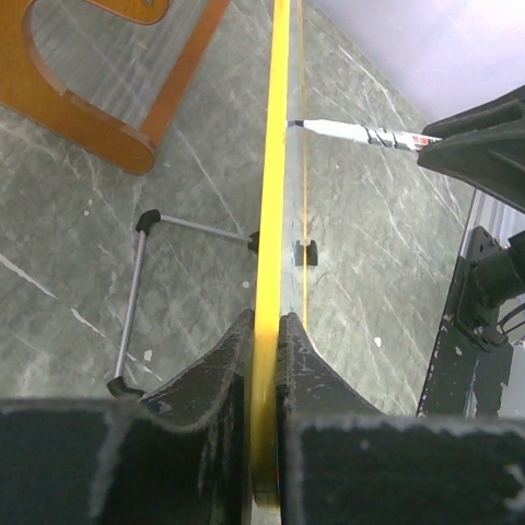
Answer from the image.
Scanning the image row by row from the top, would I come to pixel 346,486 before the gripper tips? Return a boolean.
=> false
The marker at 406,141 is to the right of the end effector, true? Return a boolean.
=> true
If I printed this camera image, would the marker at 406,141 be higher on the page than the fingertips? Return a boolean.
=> true
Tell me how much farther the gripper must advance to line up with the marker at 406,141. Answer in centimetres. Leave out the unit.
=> 14.0
